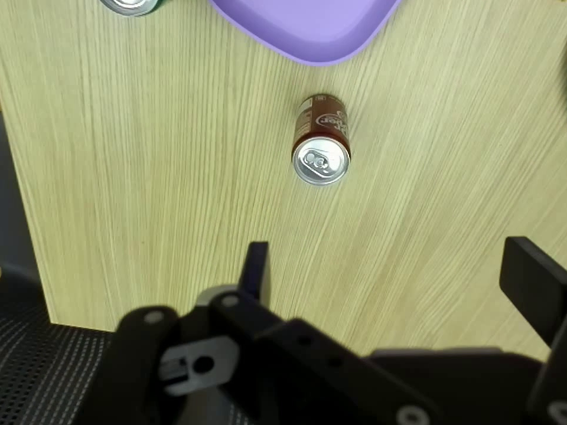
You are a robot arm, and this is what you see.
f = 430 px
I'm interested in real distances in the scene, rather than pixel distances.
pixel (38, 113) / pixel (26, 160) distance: 75 millimeters
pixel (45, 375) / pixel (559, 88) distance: 1314 millimeters
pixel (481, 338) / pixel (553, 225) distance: 232 millimeters
